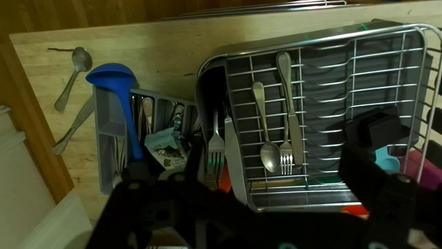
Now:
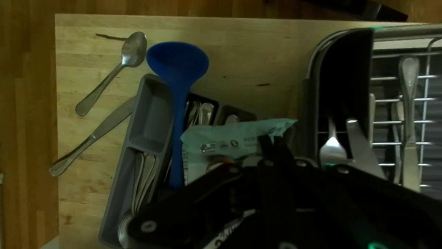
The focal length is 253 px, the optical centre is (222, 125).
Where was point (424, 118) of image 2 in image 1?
[301, 94]
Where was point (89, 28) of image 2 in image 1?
[40, 44]
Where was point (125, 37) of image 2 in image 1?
[71, 48]
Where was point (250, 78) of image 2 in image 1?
[177, 70]
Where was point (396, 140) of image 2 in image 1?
[285, 110]
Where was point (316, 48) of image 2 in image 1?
[200, 69]
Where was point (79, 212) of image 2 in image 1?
[84, 174]
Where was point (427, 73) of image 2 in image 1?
[300, 62]
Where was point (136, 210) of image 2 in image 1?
[120, 171]
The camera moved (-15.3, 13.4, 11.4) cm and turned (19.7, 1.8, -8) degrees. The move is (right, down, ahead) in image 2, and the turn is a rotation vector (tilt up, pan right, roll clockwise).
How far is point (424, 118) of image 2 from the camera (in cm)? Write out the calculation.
In image 1: (301, 94)
Lens distortion: small
Without the rotation = (301, 94) rotated by (-19.7, -1.8, 8) degrees = (292, 193)
Shift in x = 292 - 424 = -132 px
Pixels from centre = 292 - 222 = 70 px
Depth = (focal length * move right - pixels from centre * move ahead) / shift = (253 * (-15.3) - 70 * 11.4) / (-132) = (-3870.9 - 798) / (-132) = -4668.9 / (-132) = 35.4 cm
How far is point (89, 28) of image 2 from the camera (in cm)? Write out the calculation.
In image 1: (40, 44)
Lens distortion: small
Without the rotation = (40, 44) rotated by (-19.7, -1.8, 8) degrees = (46, 109)
Shift in y = 109 - 28 = 81 px
Pixels from centre = 109 - 125 = -16 px
Depth = (focal length * move down - pixels from centre * move ahead) / shift = (253 * 13.4 - (-16) * 11.4) / 81 = (3390.2 - (-182.4)) / 81 = 3572.6 / 81 = 44.1 cm
